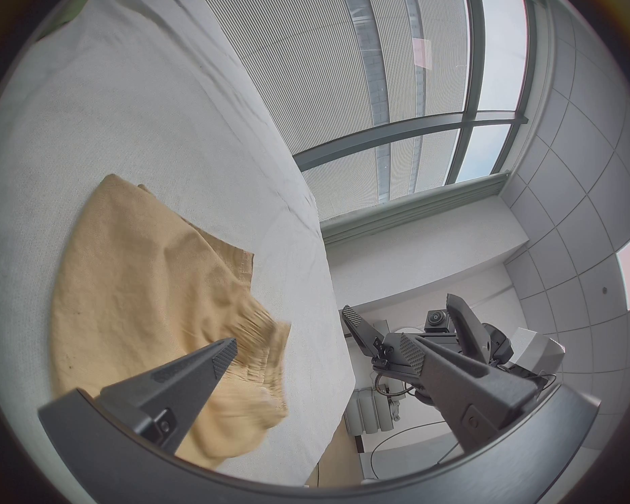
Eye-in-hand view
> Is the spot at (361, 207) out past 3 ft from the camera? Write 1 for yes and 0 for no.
1
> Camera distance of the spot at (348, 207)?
around 5.8 ft
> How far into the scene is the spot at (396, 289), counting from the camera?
around 5.8 ft
